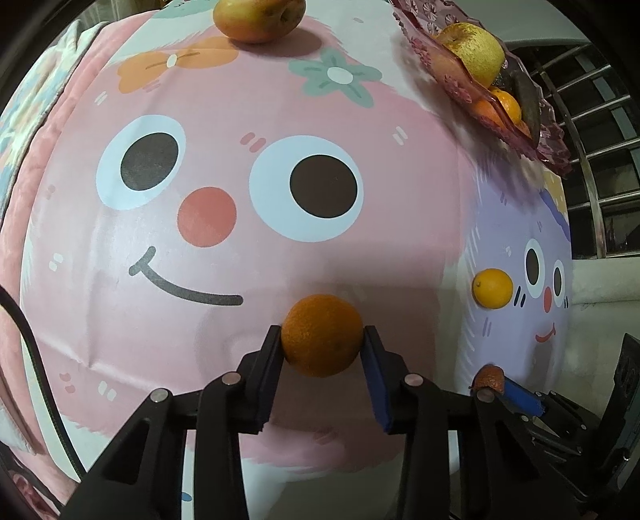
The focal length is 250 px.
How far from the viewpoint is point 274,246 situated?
0.132 meters

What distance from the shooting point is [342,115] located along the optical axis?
0.148m

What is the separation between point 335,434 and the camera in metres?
0.135

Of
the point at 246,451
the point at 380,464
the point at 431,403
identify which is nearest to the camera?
the point at 431,403

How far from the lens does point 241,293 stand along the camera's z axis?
0.126 m

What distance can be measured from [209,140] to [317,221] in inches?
3.33

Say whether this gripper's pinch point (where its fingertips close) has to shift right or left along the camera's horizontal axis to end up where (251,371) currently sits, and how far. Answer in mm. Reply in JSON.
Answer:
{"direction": "left", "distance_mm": 24}

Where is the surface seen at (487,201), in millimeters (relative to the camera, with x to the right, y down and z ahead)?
(153, -64, 181)

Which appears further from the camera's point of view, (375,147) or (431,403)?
(375,147)

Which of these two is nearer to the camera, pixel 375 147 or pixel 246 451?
pixel 246 451

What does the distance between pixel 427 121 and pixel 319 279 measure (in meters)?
0.165

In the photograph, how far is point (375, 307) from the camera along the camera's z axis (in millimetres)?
145

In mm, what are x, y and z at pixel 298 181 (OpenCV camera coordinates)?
(-12, -53, 137)

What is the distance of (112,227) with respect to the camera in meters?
0.107

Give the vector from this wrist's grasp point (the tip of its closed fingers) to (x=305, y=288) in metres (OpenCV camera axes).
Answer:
(-0.007, -0.025, 0.005)

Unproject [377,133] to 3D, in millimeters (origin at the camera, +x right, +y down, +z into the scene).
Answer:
(42, -98, 154)

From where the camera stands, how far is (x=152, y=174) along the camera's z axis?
0.115 m

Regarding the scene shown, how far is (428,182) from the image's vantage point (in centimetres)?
16.2

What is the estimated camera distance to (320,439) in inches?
5.23

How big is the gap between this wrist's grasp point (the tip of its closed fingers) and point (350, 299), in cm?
2.9

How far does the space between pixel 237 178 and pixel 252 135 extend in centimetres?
3.2

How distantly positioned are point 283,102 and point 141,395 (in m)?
0.209

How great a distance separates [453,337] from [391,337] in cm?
5.7

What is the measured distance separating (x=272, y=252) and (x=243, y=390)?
0.255ft

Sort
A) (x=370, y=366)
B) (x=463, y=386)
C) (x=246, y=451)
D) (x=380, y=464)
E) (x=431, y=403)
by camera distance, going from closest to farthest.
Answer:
(x=431, y=403) < (x=370, y=366) < (x=246, y=451) < (x=380, y=464) < (x=463, y=386)

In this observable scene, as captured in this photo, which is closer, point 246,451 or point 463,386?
point 246,451

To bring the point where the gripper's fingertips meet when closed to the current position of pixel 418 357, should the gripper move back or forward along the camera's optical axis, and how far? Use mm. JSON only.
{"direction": "forward", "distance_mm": 22}
